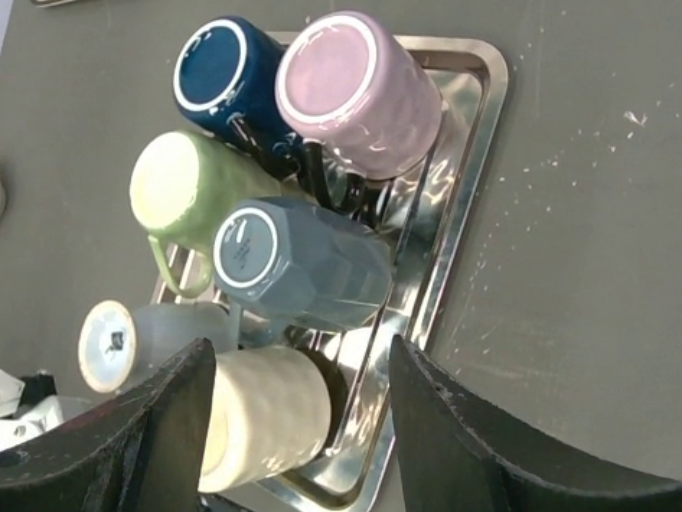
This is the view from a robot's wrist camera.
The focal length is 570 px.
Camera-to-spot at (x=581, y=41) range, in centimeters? About 36.6 cm
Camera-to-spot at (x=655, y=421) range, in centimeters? About 30.8 cm
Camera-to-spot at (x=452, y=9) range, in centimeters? About 41.7 cm
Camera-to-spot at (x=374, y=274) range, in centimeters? About 35.5 cm
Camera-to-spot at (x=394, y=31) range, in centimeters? About 43.8 cm
